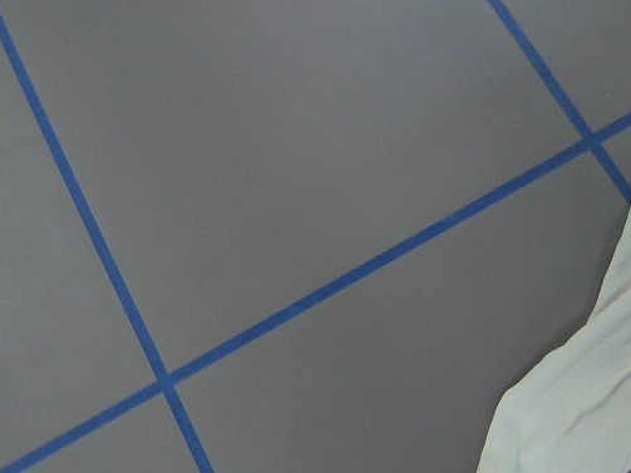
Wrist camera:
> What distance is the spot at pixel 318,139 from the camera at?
19.8in.
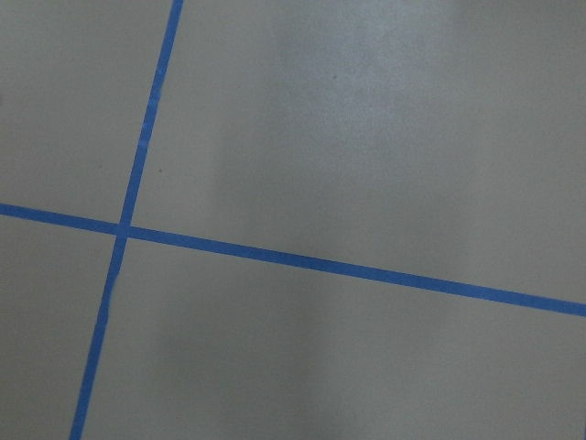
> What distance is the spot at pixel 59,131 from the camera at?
14.9in.
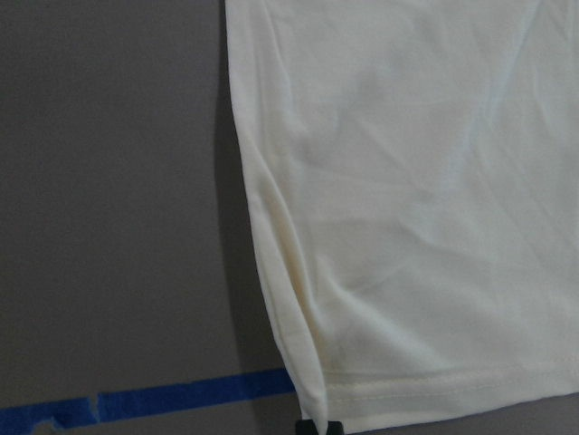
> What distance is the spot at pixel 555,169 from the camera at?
8.7in.
